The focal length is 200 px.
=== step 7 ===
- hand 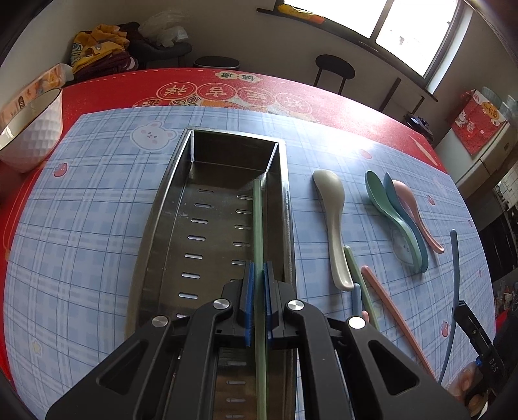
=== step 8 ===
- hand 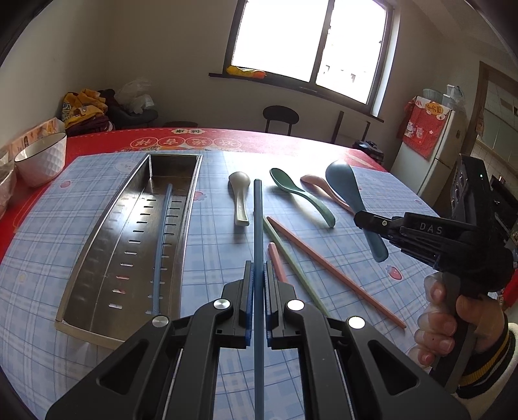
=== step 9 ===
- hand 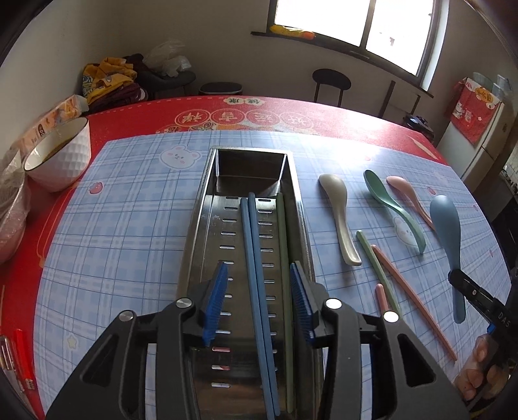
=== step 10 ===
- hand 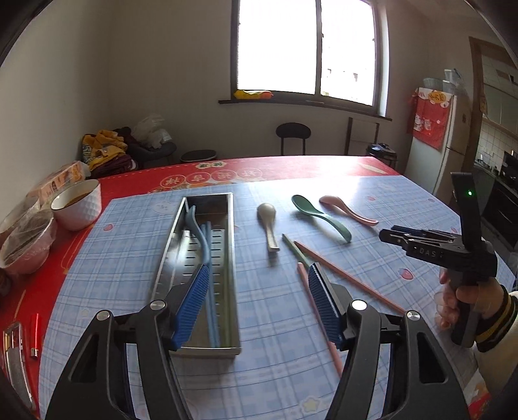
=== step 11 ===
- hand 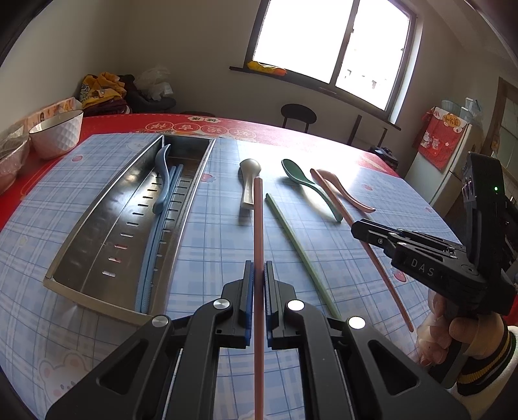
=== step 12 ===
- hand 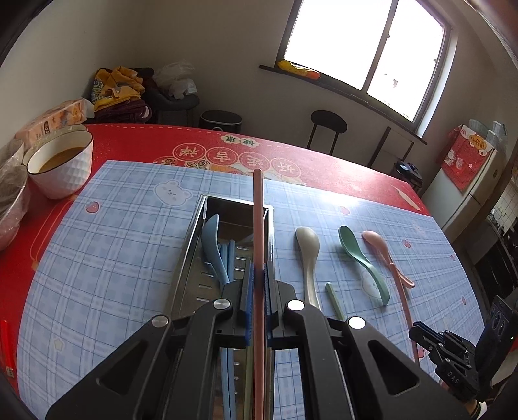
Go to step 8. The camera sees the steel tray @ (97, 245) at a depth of 14 cm.
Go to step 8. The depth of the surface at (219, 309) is 7 cm.
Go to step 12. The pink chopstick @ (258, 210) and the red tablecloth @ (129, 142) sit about 42 cm from each other.
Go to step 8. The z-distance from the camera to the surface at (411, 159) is 141 cm.
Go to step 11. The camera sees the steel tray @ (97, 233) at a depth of 14 cm.
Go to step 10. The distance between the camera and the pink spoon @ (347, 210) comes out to 38 cm.
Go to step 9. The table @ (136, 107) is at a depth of 39 cm.
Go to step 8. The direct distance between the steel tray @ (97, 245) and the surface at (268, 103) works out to 134 cm.
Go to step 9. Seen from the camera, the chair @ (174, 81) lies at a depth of 71 cm.
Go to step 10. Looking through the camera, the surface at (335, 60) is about 121 cm away.
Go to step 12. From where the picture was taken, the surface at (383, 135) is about 123 cm away.
